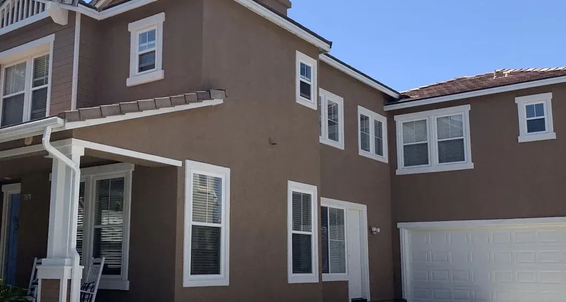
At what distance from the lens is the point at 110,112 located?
8300 millimetres

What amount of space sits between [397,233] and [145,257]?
8.87 m

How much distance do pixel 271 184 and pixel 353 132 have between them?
478cm

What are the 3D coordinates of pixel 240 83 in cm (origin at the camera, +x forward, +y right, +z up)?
(1132, -75, 118)

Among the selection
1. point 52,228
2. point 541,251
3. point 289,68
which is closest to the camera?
point 52,228

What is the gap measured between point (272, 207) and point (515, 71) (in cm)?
909

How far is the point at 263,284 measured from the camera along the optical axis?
11.1 m

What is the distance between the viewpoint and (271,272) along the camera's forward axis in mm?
11380

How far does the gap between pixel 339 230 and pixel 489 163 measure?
4.16 metres

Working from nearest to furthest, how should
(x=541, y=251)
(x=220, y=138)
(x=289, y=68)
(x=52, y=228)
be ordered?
(x=52, y=228) < (x=220, y=138) < (x=289, y=68) < (x=541, y=251)

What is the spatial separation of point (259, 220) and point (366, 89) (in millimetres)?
6661

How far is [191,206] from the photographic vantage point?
32.1ft

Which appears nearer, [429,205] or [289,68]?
[289,68]

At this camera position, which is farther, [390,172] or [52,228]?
[390,172]

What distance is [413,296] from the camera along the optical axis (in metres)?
16.6

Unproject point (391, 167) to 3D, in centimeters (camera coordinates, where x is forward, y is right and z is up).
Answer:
(1736, 289, -44)

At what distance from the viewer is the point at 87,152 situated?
830 cm

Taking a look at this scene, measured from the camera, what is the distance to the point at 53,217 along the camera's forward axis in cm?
800

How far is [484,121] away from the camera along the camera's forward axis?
1624cm

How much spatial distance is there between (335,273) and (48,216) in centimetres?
642

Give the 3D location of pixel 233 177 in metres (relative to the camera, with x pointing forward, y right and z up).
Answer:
(10.74, -0.83, -0.45)

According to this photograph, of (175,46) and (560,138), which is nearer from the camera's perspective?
(175,46)

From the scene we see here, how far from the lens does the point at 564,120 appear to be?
49.9 feet
